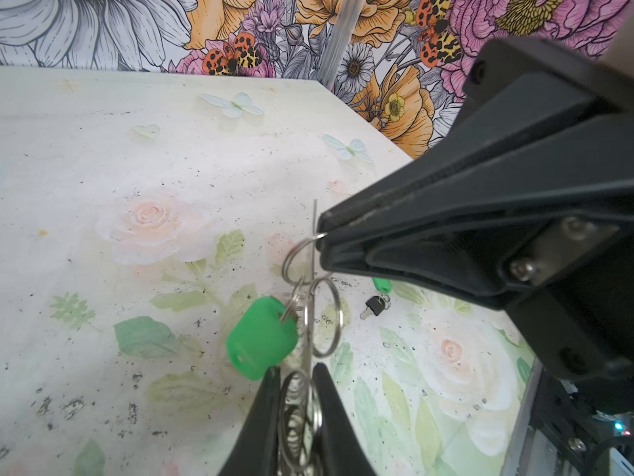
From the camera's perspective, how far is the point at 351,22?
2.402 feet

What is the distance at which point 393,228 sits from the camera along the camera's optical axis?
0.236 feet

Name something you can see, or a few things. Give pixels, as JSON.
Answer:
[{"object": "key ring", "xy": [313, 255]}, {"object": "green tag", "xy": [381, 284]}]

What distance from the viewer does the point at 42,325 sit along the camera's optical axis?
18.8 cm

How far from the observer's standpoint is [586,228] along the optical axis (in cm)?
7.6

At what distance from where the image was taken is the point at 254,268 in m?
0.291

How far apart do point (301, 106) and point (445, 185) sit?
608mm

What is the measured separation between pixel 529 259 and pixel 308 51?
32.40 inches

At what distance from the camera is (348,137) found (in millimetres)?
594

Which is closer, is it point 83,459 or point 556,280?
point 556,280

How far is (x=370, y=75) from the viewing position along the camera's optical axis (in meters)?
0.750

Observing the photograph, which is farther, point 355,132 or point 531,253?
point 355,132

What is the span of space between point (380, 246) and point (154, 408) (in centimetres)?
20.6

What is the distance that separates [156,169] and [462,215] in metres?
0.362

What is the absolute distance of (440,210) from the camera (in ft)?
0.230

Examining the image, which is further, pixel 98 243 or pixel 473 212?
pixel 98 243

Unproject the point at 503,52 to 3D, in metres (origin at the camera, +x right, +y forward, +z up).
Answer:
(0.065, 0.097, 0.061)

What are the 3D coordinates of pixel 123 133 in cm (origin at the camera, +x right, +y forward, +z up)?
(-26.7, 34.6, 13.4)
